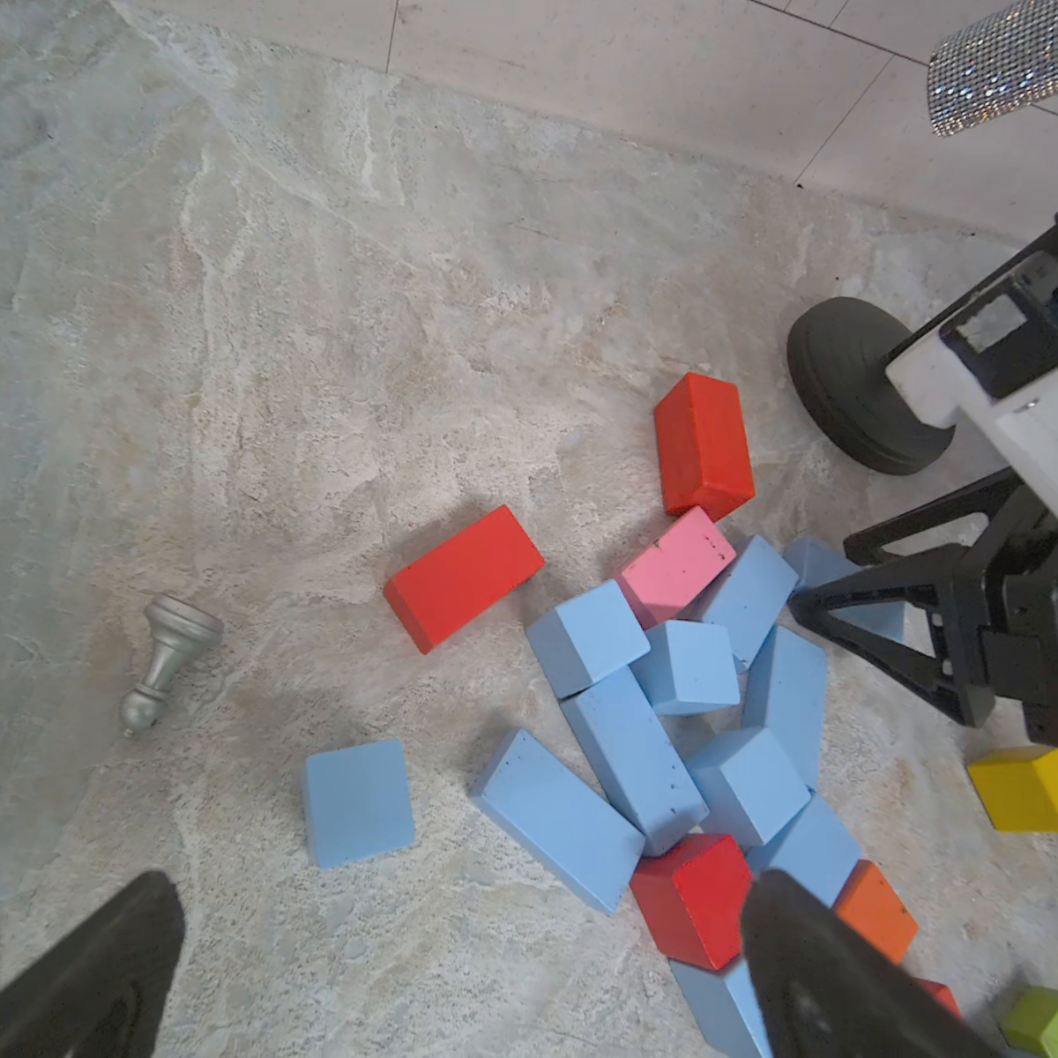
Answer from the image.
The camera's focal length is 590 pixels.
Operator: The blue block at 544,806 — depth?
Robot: approximately 20.3 cm
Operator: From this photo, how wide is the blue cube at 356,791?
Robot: approximately 3.0 cm
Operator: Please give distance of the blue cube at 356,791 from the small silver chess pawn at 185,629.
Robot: approximately 7.0 cm
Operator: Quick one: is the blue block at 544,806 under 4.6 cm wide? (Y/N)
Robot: Y
